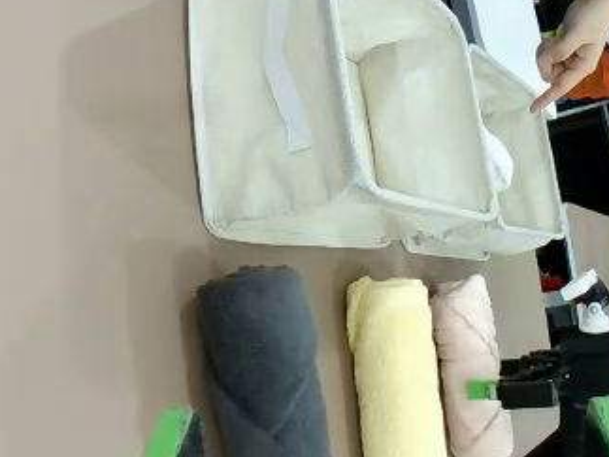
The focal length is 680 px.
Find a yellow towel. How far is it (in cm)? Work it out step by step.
Position in the image: (389, 318)
Endpoints: (359, 399), (438, 391)
Size in pixels = sqrt((438 - 359)^2 + (399 - 391)^2) = 79 px
Actual size ≈ 7.2 cm
Distance from the camera = focal length * actual size / size in pixels = 680 * 7.2 / 79 = 62.0 cm
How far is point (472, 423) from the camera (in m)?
0.744
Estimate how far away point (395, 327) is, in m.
0.595
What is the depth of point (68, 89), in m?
0.390
